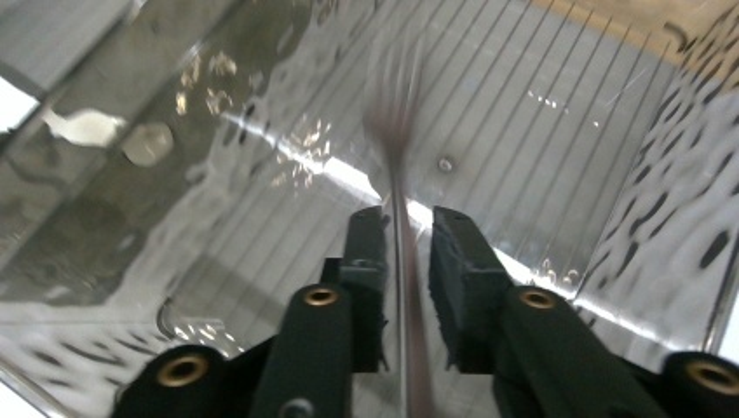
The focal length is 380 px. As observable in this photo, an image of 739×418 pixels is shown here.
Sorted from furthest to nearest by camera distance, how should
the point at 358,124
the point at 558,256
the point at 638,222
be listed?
the point at 358,124, the point at 558,256, the point at 638,222

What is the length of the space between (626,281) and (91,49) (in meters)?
0.183

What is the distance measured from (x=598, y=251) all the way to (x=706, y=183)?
0.169 feet

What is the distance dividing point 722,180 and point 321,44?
16.5 cm

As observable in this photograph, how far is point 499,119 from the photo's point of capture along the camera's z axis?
0.594 ft

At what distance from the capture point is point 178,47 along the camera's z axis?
0.119m

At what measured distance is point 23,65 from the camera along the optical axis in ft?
0.656

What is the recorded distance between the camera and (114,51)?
0.360 ft

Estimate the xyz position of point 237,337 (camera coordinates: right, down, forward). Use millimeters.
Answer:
(-55, 54, 159)

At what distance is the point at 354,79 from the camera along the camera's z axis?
190 millimetres

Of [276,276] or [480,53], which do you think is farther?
[480,53]

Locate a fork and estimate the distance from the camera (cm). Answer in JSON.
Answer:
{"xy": [398, 187], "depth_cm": 17.4}

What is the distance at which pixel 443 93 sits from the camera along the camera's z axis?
0.611 ft

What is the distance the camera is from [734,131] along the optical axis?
0.380 ft

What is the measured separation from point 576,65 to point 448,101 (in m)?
0.067

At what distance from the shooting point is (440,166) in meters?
0.176

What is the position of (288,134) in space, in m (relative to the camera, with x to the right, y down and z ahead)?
(-0.039, -0.035, 0.182)

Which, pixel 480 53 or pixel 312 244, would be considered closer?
pixel 312 244
